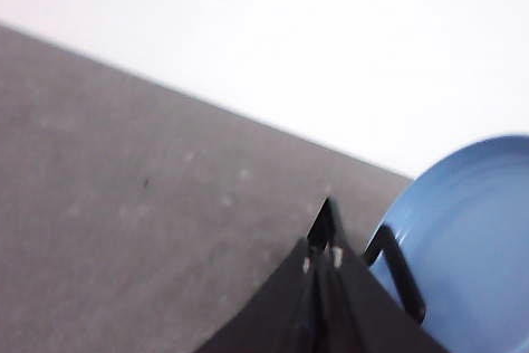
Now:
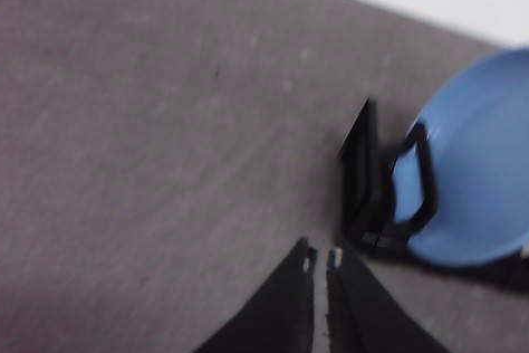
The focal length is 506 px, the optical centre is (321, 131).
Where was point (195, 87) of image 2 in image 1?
[120, 193]
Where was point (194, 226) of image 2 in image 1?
[109, 350]
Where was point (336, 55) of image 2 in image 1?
[277, 178]
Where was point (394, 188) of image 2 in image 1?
hidden
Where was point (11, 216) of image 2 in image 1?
out of view
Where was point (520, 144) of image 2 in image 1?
[498, 244]
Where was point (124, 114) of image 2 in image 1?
[27, 214]
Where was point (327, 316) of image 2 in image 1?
on the gripper
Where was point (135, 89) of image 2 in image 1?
[45, 190]
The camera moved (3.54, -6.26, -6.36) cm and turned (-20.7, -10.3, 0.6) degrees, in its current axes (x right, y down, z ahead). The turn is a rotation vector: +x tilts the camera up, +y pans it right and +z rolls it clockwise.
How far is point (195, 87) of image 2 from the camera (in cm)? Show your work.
Match in image 1: (120, 193)
Lens distortion: small
Without the rotation = (120, 193) rotated by (20.7, 10.3, -0.6) degrees = (217, 10)
Shift in y = 10 - 87 = -77 px
Pixels from centre = 10 - 131 = -121 px
Depth = (focal length * move down - pixels from centre * move ahead) / shift = (506 * (-6.26) - (-121) * (-6.36)) / (-77) = (-3167.56 - 769.56) / (-77) = -3937.12 / (-77) = 51.1 cm
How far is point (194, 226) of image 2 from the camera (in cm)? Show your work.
Match in image 1: (109, 350)
Lens distortion: small
Without the rotation = (109, 350) rotated by (20.7, 10.3, -0.6) degrees = (223, 150)
Shift in y = 150 - 226 = -76 px
Pixels from centre = 150 - 131 = 19 px
Depth = (focal length * move down - pixels from centre * move ahead) / shift = (506 * (-6.26) - 19 * (-6.36)) / (-76) = (-3167.56 - (-120.84)) / (-76) = -3046.72 / (-76) = 40.1 cm
